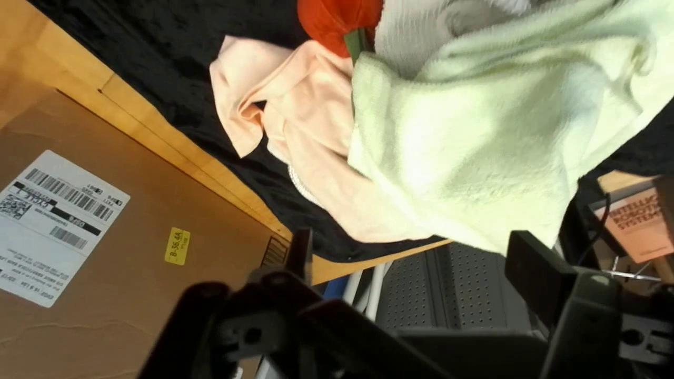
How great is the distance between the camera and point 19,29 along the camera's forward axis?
43.5cm

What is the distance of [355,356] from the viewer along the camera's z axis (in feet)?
0.261

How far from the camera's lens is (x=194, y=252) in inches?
20.08

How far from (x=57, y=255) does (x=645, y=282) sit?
169.3 centimetres

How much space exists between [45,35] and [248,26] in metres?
0.246

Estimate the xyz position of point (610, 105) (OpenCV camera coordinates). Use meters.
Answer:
(0.166, -0.053, 0.237)

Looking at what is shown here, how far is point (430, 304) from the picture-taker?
1092 millimetres

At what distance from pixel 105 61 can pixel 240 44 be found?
193 mm

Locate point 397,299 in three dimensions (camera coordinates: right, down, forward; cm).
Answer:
(19.8, 36.9, 131.7)

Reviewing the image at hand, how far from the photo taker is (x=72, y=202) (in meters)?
0.435

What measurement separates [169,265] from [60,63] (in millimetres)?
273

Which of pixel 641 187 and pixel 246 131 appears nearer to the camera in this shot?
pixel 246 131

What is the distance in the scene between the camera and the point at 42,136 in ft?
1.468

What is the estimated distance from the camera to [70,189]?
439mm

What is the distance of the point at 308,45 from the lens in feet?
1.106

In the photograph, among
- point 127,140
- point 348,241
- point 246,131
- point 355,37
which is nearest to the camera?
point 355,37

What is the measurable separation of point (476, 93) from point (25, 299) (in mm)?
437

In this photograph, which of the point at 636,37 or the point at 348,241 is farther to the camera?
the point at 348,241

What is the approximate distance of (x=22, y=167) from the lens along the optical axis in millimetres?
417

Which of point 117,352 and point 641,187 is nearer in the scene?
point 117,352

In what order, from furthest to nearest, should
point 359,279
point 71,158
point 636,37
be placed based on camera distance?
point 359,279
point 71,158
point 636,37

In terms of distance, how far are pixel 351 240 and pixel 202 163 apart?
246 millimetres

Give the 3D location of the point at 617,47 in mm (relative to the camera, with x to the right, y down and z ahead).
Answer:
(160, -83, 222)
